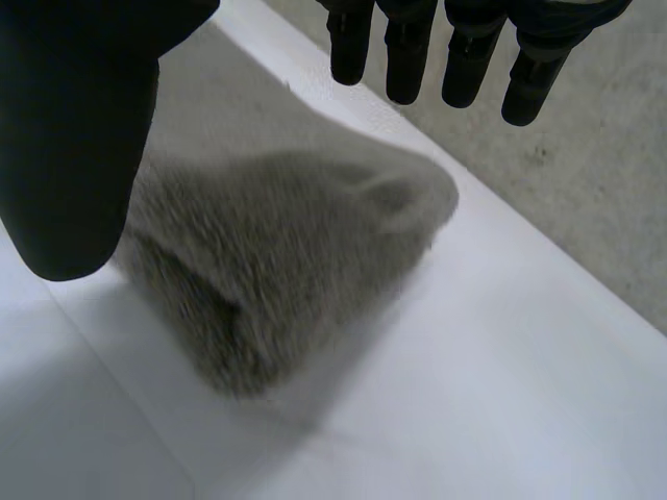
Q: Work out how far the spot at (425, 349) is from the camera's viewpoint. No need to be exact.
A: 0.36 metres.
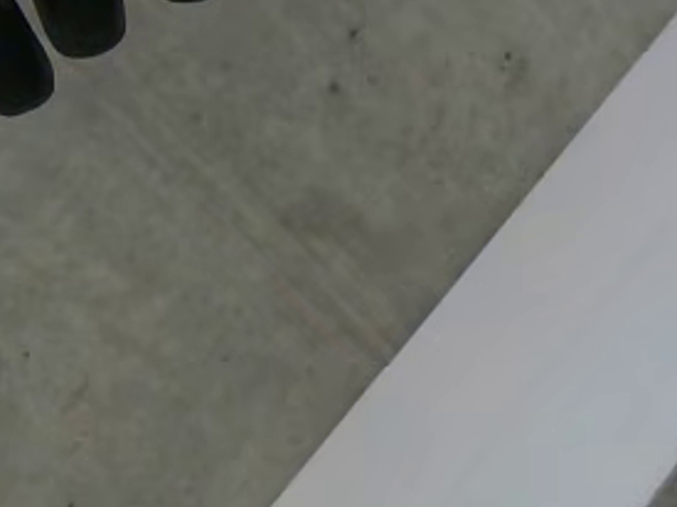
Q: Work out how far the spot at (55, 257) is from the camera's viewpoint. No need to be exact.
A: 0.58 metres.
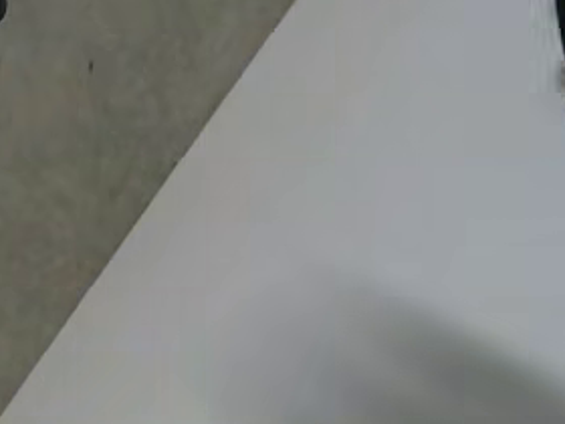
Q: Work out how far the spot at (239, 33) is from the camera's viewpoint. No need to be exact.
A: 0.63 metres.
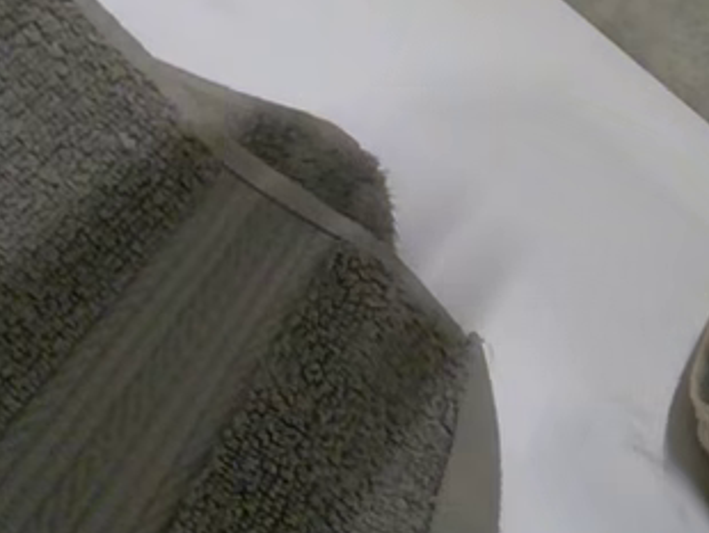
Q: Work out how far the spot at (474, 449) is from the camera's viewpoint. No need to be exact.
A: 0.24 metres.
